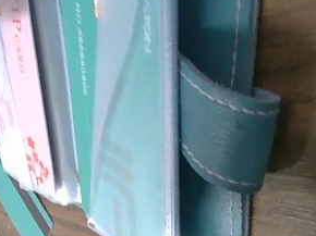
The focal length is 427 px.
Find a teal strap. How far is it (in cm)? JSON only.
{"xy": [230, 127], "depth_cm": 8.7}
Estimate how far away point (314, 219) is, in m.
0.095
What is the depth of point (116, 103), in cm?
11.6
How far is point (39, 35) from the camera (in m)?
0.143
